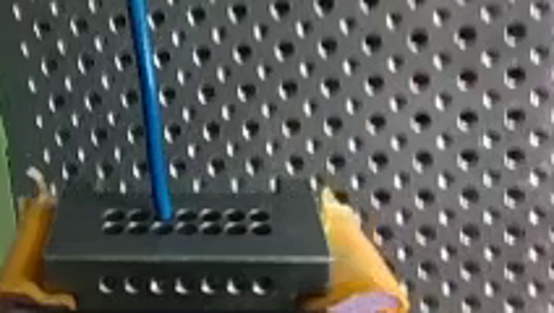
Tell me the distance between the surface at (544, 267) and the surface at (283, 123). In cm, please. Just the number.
14.3
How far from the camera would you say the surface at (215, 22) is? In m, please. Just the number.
0.371
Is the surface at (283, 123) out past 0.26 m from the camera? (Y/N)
Y.
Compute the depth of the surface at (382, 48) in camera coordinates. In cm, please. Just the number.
36.8
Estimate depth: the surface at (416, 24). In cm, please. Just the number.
36.2
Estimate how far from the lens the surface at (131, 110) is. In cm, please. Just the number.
39.3
